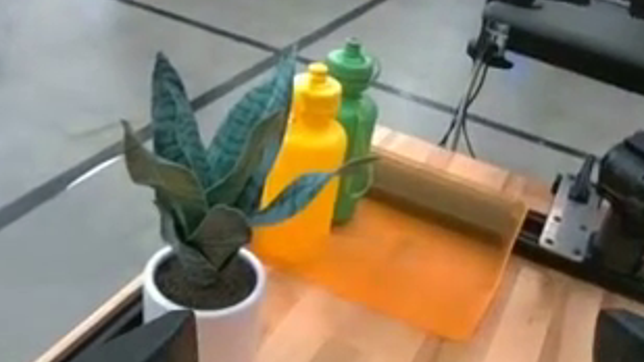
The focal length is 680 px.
- camera-to-point (522, 348) distance: 0.6m
- depth margin point (324, 21) over point (105, 163): 1.5m
- point (299, 256) to point (324, 21) straight line: 3.3m
- point (188, 348) observed depth: 0.1m
- farther target (point (299, 256), point (584, 96)): Point (584, 96)
- depth of point (153, 34): 3.3m
- range point (584, 96) to point (522, 348): 3.0m
